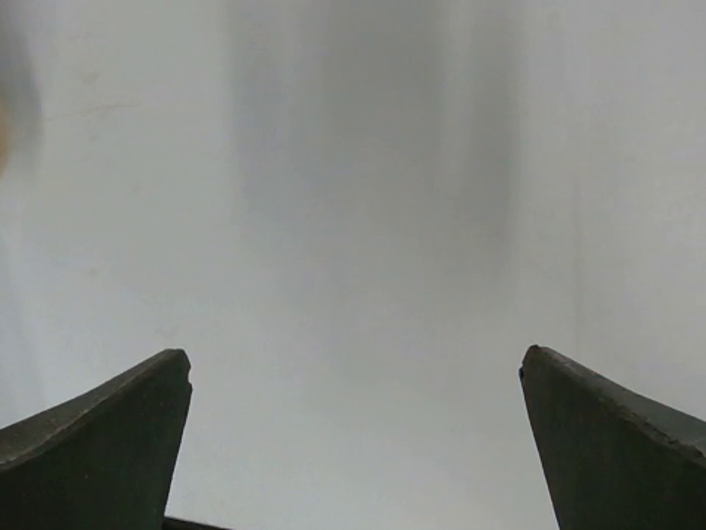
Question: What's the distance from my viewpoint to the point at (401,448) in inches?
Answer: 14.3 in

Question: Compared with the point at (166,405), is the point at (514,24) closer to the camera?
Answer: no

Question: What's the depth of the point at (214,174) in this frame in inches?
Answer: 14.7 in

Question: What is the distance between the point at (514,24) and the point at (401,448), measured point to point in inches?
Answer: 10.0 in

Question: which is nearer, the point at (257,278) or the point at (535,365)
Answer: the point at (535,365)

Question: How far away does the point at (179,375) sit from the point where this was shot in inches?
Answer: 5.5 in

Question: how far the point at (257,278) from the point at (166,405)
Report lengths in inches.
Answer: 9.7 in

